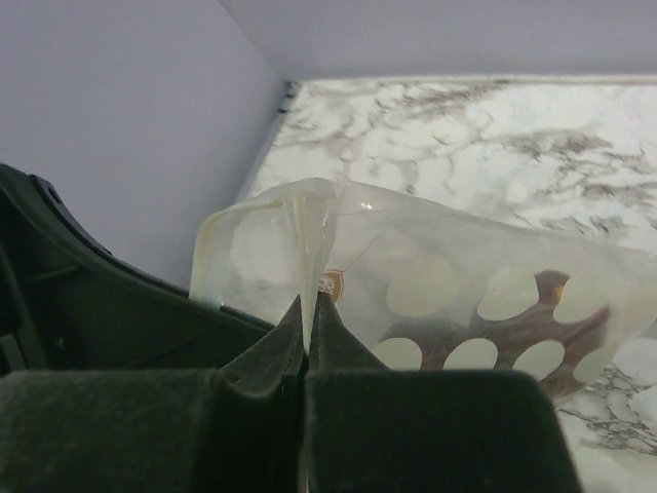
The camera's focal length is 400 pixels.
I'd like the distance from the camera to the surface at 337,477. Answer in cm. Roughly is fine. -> About 3cm
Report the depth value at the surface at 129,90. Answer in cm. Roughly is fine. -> About 50cm
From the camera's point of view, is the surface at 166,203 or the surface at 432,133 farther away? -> The surface at 166,203
